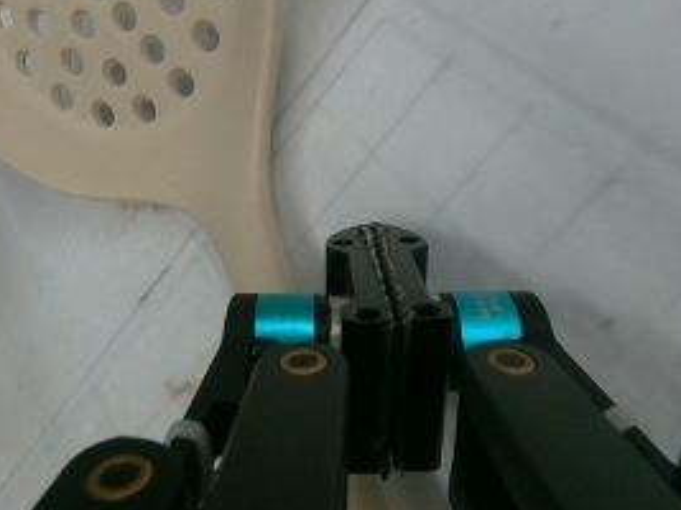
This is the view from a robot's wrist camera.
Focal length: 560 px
**Which is further into the scene, the spoon at <118, 72> or point <49, 225>?**
point <49, 225>

**What's the 3D distance the spoon at <118, 72> to point <49, 225>, in inches?**
2.4

**Is the gap between the camera and point <646, 98> smaller than 6.8 inches? True or false?**
true

**distance camera point <562, 151>
In inches, please.**
3.9

